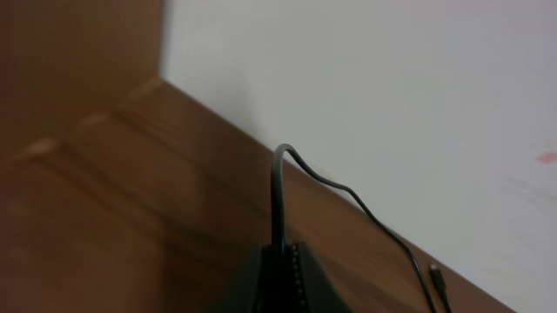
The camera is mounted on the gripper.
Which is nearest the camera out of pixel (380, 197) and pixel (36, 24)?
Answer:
pixel (36, 24)
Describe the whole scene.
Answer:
A thin dark cable-like strand rises from a dark shape at the bottom and bends over towards the lower right. Behind it are a blurry brown surface and a large pale area with faint reddish marks near its right edge. The picture is dim and mostly out of focus.
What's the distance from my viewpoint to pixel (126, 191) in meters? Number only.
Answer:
0.248
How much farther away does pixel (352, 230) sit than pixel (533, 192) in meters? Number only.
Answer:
0.081
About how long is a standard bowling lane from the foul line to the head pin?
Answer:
It is 60 feet long, or about 18.3 metres.
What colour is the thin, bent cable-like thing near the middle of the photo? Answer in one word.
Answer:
Black
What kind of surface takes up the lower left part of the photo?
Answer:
It is a dark brown surface that looks like wood, with blurry lines across it.
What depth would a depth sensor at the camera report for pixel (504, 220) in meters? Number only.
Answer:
0.266
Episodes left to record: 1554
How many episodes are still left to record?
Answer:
1554 episodes
